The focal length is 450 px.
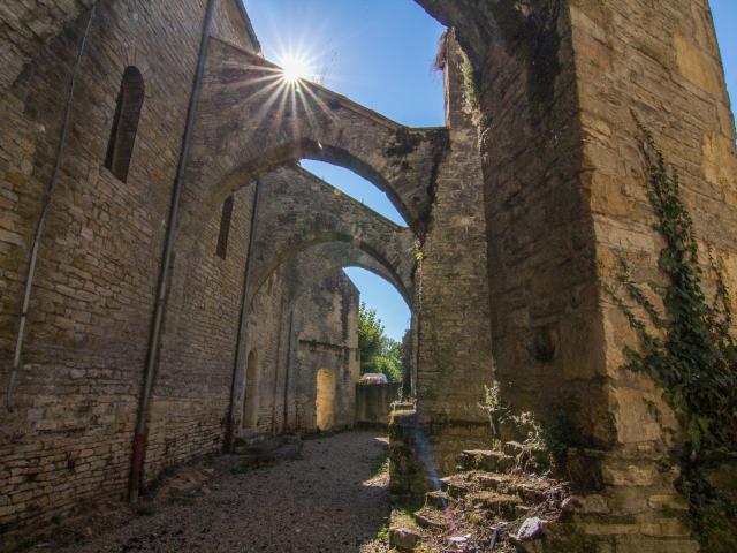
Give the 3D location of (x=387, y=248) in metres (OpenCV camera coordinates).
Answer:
(0.49, -0.72, 11.63)

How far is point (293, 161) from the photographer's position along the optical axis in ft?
26.8

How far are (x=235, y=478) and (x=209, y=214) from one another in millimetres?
4626

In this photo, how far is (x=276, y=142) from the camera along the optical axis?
754 cm

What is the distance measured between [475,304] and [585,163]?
18.0 feet

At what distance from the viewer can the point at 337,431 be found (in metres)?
17.9

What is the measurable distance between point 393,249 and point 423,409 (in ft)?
16.5

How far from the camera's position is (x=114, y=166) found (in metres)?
5.86

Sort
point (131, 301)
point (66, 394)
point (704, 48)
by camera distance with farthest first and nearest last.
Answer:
point (131, 301), point (66, 394), point (704, 48)

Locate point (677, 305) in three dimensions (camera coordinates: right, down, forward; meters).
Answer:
(1.78, 0.17, 2.62)

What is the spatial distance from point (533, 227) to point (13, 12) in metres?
4.23

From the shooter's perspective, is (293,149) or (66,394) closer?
(66,394)

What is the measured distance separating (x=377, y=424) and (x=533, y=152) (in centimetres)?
1747

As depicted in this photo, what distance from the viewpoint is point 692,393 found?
2.44 m

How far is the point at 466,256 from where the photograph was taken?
8.06m

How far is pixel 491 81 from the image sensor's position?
3652 mm

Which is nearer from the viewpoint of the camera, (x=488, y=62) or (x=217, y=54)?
(x=488, y=62)

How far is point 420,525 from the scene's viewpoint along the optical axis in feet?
12.3

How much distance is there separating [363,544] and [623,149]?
437 centimetres

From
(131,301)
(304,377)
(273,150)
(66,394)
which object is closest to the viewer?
(66,394)

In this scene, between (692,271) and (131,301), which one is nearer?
(692,271)

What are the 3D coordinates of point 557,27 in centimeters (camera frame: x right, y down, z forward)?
(123, -162, 295)

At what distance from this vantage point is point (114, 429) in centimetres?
582
